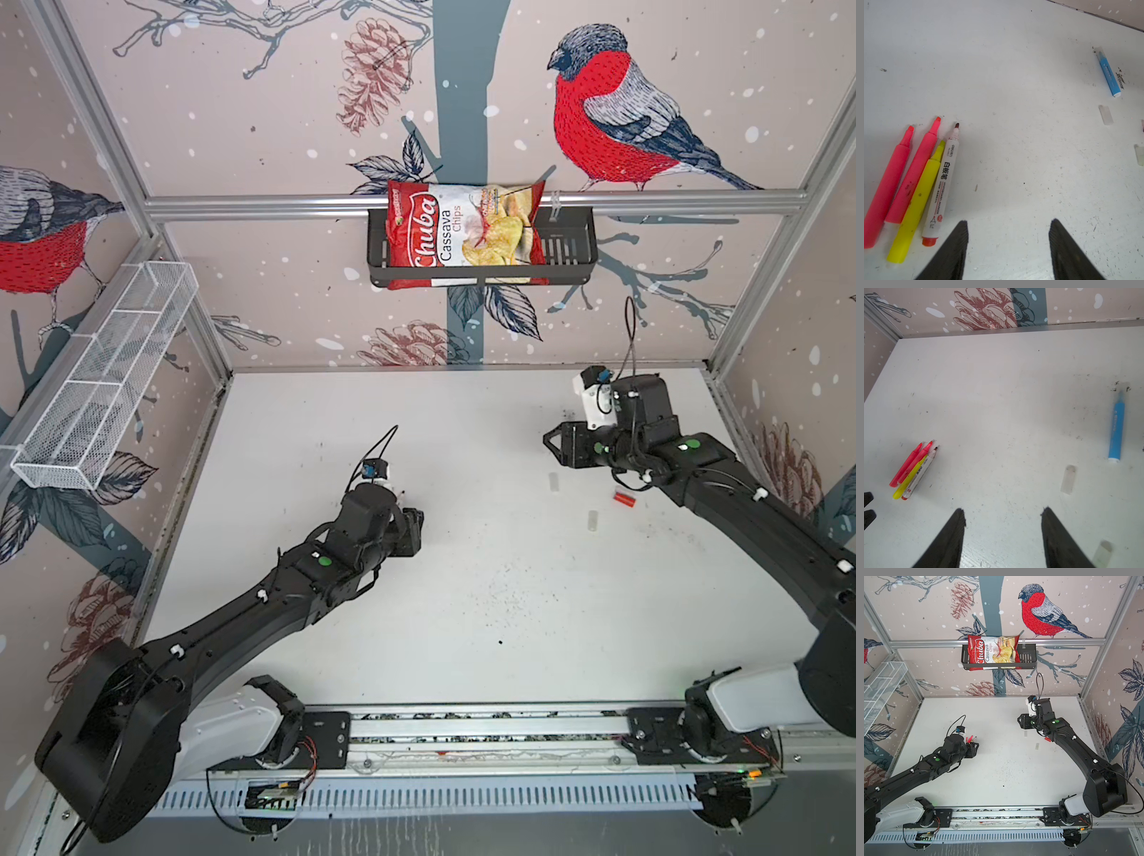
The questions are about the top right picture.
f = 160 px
Q: What about the white-barrelled pen at column 943, row 184, within 0.04 meters of the jaw tips?
A: No.
Q: Along the line the hand is pointing, how far ahead of the fingertips does the yellow pen at column 918, row 203 lie? I need it in m.
A: Around 0.06 meters to go.
Q: Is the yellow pen at column 918, row 203 further left than the gripper is?
A: Yes.
